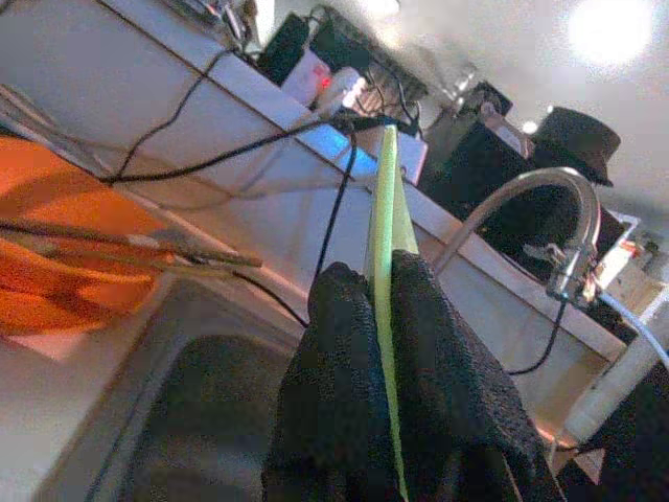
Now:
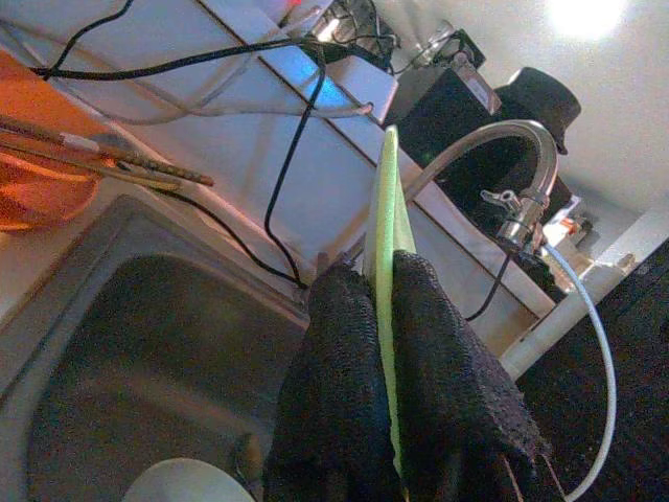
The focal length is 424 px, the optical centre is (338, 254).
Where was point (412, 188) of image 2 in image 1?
[455, 242]
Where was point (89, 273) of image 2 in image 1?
[156, 361]
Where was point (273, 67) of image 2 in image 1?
[309, 146]
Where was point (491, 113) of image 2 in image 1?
[525, 157]
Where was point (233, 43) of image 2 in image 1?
[271, 131]
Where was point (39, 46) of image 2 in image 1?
[107, 156]
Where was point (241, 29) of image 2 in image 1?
[277, 118]
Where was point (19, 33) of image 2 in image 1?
[90, 148]
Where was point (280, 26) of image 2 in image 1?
[311, 109]
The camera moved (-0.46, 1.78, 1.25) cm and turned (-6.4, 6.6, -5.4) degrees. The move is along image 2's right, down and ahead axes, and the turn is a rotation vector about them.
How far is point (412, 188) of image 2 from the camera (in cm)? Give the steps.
Match in image 1: (455, 242)
Lens distortion: small
Without the rotation = (455, 242) rotated by (6.4, -6.6, 5.4) degrees = (407, 204)
Parallax in y = 204 - 188 = 16 px
Pixels from centre = 204 - 254 = -50 px
Depth = (focal length * move down - pixels from centre * move ahead) / parallax = (424 * 1.78 - (-50) * 1.25) / 16 = (754.72 - (-62.5)) / 16 = 817.22 / 16 = 51.1 cm
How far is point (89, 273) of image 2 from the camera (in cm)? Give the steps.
Match in image 1: (156, 361)
Lens distortion: small
Without the rotation = (156, 361) rotated by (6.4, -6.6, 5.4) degrees = (92, 296)
Parallax in y = 296 - 273 = 23 px
Pixels from centre = 296 - 254 = 42 px
Depth = (focal length * move down - pixels from centre * move ahead) / parallax = (424 * 1.78 - 42 * 1.25) / 23 = (754.72 - 52.5) / 23 = 702.22 / 23 = 30.5 cm
